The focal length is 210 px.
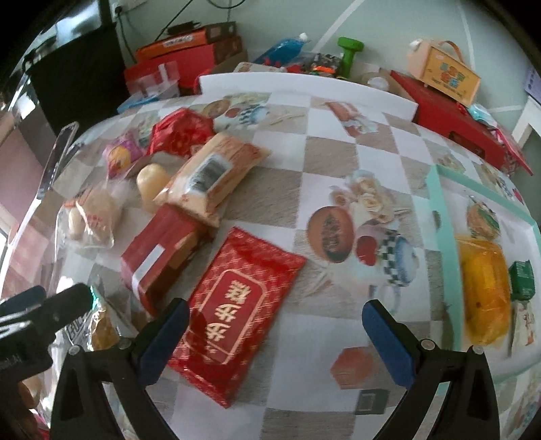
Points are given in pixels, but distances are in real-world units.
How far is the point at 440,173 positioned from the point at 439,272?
0.387ft

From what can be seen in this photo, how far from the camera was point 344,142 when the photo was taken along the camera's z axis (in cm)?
21.7

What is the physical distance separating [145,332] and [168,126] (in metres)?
0.19

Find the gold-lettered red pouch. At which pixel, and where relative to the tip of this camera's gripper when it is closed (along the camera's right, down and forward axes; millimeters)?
(237,311), offset (-24, 9, -7)

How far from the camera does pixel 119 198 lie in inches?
7.10

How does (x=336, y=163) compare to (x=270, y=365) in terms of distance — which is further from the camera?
(x=336, y=163)

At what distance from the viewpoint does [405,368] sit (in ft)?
0.18

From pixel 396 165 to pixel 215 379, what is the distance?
0.27 metres

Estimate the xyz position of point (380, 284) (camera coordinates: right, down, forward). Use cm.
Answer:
(8.0, 3.4, 13.9)

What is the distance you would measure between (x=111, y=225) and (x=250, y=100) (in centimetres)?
24.7

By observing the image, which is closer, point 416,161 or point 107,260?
point 107,260

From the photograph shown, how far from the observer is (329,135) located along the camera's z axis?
0.22m

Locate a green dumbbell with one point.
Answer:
[348,51]

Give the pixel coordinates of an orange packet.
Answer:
(484, 281)

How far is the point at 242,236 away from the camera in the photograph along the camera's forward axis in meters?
0.16

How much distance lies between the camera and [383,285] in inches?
5.43

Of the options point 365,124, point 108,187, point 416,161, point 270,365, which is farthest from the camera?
point 365,124

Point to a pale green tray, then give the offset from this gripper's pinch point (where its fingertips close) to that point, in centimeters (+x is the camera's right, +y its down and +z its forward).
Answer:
(443,217), offset (15.5, -5.6, 1.5)

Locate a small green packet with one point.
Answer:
(522, 278)

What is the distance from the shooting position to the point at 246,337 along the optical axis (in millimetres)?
115

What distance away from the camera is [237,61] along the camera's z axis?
40.1 centimetres

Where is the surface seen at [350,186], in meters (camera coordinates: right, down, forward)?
(0.072, -0.050, 0.185)
